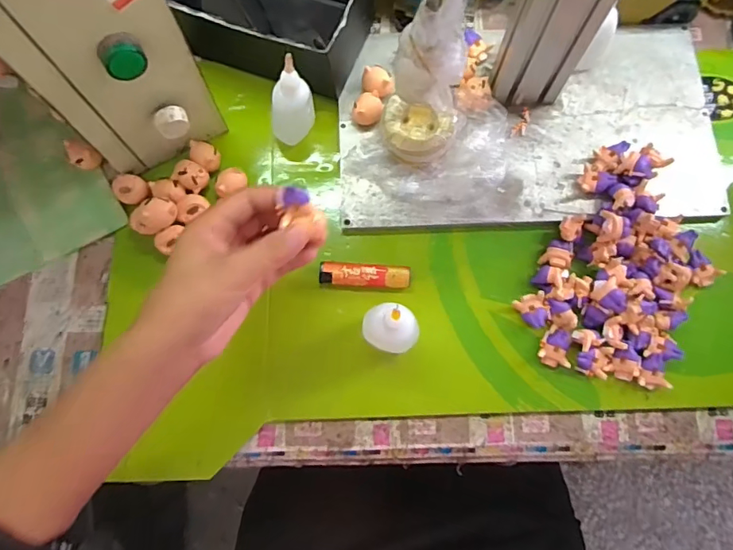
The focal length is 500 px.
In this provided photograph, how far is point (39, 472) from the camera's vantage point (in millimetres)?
301

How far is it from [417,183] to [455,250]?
0.229 feet

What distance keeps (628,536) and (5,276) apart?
1135mm

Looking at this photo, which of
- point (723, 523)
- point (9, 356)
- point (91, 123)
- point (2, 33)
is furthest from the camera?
point (723, 523)

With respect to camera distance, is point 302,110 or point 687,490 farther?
point 687,490

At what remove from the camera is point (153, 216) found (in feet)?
1.382

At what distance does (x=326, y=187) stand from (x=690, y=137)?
345 millimetres

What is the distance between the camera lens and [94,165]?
0.446 meters

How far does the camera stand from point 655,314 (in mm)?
426

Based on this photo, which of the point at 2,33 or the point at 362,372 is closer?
the point at 2,33

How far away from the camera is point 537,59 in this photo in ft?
1.372

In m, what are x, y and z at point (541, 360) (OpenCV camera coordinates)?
(0.149, 0.073, 0.427)

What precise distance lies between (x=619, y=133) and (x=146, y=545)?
95.8 cm

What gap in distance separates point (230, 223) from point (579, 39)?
1.015 ft

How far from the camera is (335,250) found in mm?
455

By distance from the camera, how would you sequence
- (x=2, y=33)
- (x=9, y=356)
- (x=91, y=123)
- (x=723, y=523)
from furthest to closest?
(x=723, y=523) > (x=9, y=356) > (x=91, y=123) > (x=2, y=33)

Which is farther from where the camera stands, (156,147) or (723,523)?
(723,523)

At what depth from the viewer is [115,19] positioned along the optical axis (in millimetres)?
321

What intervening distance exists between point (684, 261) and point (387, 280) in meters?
0.264

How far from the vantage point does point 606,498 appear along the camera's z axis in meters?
1.027

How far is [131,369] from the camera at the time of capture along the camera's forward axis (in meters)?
0.297

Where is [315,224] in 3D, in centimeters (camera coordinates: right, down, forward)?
(-3.5, -3.4, 34.1)

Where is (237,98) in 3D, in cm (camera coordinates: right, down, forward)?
(-12.7, -17.3, 49.3)
